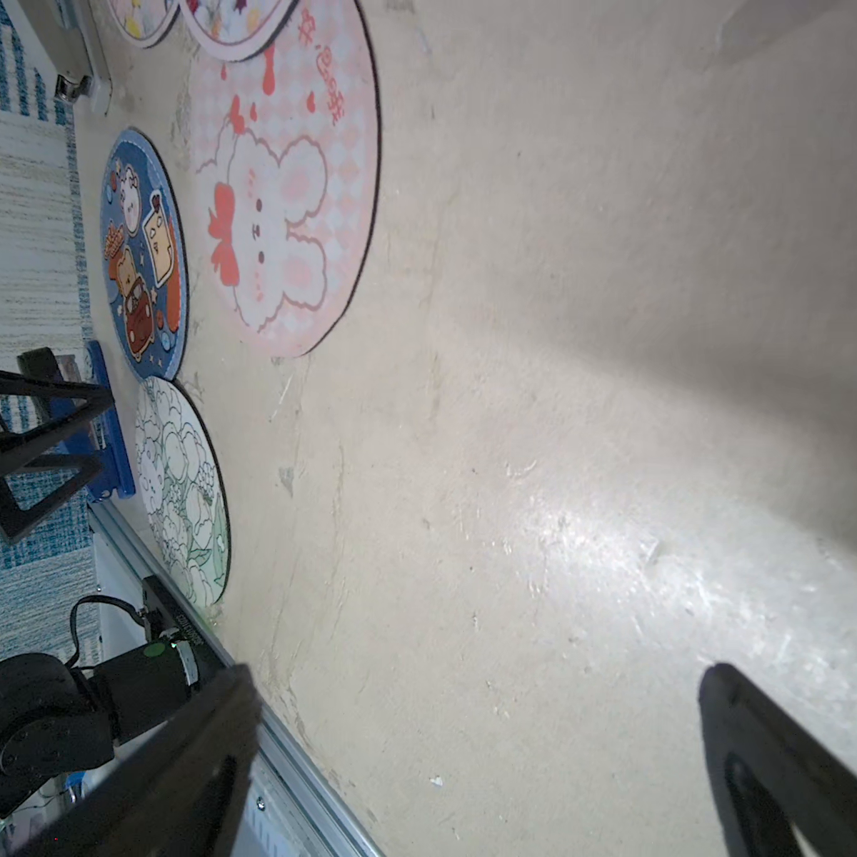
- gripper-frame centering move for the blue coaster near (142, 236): left: 26cm, up: 4cm
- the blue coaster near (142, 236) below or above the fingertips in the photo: above
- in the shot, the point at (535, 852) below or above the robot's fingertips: below
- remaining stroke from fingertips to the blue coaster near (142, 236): 33cm
